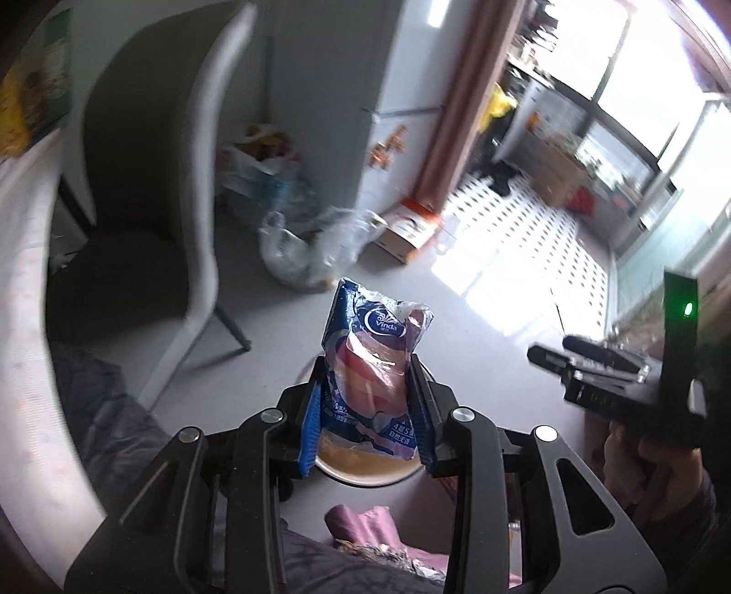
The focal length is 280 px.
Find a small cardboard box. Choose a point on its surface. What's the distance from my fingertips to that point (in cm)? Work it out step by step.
Where the fingertips would meet: pixel (364, 366), depth ≈ 13.1 cm
Small cardboard box: pixel (412, 225), depth ≈ 113.7 cm
Forward = object depth - fingertip depth = 113.7 - 13.1 = 100.6 cm
Right of the fingertips ≈ 19.5 cm
Down from the fingertips ≈ -31.3 cm
Straight-line distance = √(forward² + right² + down²) = √(100.6² + 19.5² + (-31.3)²) = 107.1 cm
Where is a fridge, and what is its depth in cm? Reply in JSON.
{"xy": [356, 71], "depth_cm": 59.9}
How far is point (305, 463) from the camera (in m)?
0.067
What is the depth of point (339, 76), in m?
0.644
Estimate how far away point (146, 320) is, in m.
0.369
